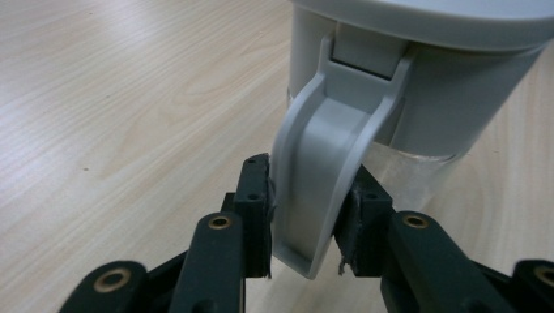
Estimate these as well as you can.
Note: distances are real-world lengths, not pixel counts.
Between the spot at pixel <136, 141> and the spot at pixel <174, 197>, the distance is 5.6 cm.
Of the spot at pixel <174, 197> and the spot at pixel <136, 141>, the camera is closer to the spot at pixel <174, 197>.
In this image, the depth of the spot at pixel <501, 171> is roughly 17.0 cm.
The distance between the lens and the spot at pixel <92, 112> is 20.6 cm.
Measured from the camera, the farther of the spot at pixel <170, 69> and the spot at pixel <127, 161> is the spot at pixel <170, 69>.
